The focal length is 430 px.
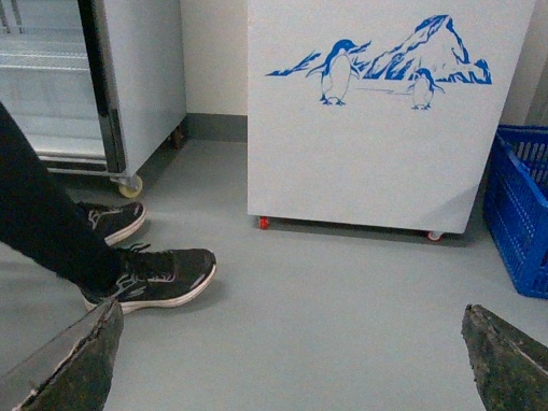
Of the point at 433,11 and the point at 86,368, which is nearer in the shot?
the point at 86,368

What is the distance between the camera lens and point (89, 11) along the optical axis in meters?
0.834

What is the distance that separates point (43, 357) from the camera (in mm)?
72

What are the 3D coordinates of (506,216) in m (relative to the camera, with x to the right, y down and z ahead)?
(0.493, 0.025, 0.929)

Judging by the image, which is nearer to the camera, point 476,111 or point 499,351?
point 499,351

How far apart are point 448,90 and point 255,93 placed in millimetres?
364

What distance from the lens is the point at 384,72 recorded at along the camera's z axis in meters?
0.820

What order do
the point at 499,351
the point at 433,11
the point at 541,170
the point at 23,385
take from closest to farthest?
the point at 23,385, the point at 499,351, the point at 433,11, the point at 541,170

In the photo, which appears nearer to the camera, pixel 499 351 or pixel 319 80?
pixel 499 351

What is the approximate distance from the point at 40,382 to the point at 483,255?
1.049m

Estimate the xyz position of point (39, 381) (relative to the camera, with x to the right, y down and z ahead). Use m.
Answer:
(-0.038, 0.029, 0.066)

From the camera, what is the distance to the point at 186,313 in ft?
2.638

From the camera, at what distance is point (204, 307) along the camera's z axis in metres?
0.818

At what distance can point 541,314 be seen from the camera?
2.685 ft

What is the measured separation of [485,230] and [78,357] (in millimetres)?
1138

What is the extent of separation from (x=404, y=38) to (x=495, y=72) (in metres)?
0.176

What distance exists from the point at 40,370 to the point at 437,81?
0.858m

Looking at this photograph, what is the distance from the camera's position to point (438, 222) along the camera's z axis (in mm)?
958

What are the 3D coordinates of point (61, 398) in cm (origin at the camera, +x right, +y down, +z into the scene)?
(-3.7, 3.3, 7.0)

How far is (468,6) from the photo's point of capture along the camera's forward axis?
75.5 cm

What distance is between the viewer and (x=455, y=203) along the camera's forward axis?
929mm

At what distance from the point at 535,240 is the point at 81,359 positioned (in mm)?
895

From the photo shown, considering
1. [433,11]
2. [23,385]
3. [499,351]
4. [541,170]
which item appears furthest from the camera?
[541,170]
